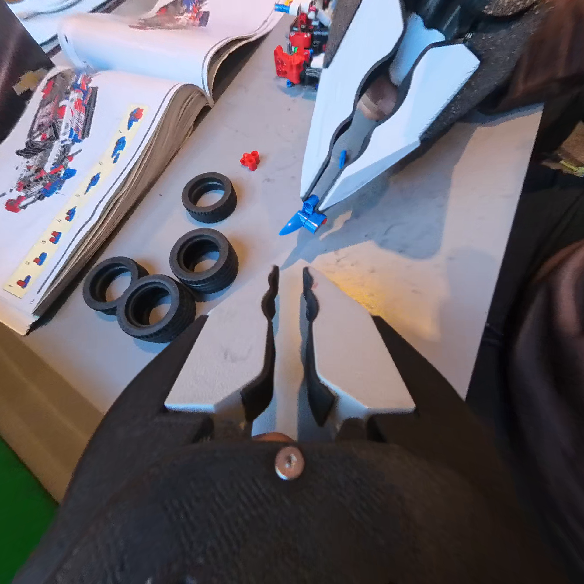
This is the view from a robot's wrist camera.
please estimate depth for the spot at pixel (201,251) about 18.6 cm
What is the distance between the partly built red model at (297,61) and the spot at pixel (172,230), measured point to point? about 19.8 cm
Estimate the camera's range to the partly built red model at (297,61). about 23.2 cm
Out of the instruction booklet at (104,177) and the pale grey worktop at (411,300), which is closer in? the pale grey worktop
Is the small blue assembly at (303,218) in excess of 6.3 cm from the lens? yes
